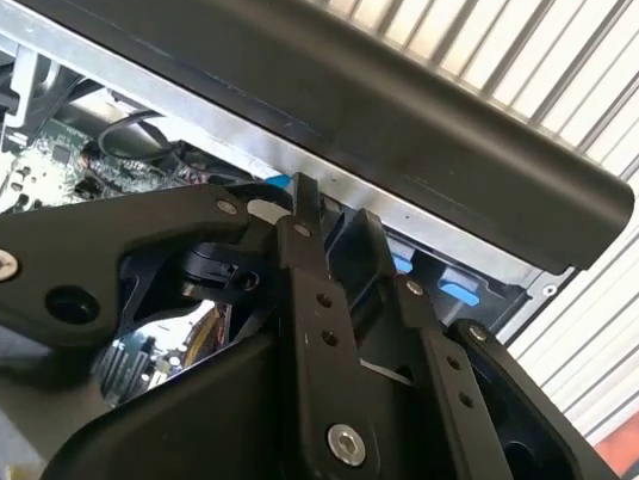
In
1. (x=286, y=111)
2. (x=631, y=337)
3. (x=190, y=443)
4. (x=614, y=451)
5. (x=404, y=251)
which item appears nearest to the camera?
(x=190, y=443)

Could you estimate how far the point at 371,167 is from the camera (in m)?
0.153

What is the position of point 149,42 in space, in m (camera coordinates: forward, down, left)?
(0.137, -0.059, 0.050)

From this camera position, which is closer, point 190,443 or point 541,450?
point 190,443

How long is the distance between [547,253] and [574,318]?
0.872 feet

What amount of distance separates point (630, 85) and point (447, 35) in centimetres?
12.4

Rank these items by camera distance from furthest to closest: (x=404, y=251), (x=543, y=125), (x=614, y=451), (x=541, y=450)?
(x=614, y=451), (x=543, y=125), (x=404, y=251), (x=541, y=450)

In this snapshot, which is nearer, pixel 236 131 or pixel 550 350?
pixel 236 131

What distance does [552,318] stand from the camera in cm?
39.1

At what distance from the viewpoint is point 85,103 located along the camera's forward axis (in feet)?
1.007

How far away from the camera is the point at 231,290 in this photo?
0.354 feet

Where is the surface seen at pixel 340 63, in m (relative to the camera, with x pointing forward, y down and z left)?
(0.140, -0.053, -0.006)

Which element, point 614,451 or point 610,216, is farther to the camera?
point 614,451

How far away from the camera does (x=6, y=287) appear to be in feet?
0.207

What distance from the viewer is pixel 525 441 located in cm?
9.4

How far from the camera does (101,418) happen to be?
6.0cm

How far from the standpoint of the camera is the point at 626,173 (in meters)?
0.328

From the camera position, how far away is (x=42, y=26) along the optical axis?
0.136 m

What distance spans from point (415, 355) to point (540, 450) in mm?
29

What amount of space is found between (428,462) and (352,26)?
12.3 cm

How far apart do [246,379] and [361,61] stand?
0.104 metres

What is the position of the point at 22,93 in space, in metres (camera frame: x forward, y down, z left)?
(0.153, -0.048, 0.099)

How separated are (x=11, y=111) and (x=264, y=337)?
0.441 feet
